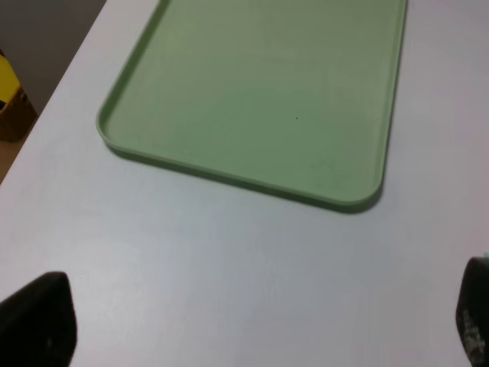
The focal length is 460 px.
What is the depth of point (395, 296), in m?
0.363
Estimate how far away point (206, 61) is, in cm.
48.9
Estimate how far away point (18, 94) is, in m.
1.294
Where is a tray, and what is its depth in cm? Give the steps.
Pixel: (260, 92)
Opposite edges: (123, 70), (392, 108)
Span in pixels = sqrt((392 - 123)**2 + (108 - 70)**2) = 272 px
Actual span ~ 27.0 cm
Distance from the camera = focal length * actual span / span in pixels = 460 * 27.0 / 272 = 45.7 cm
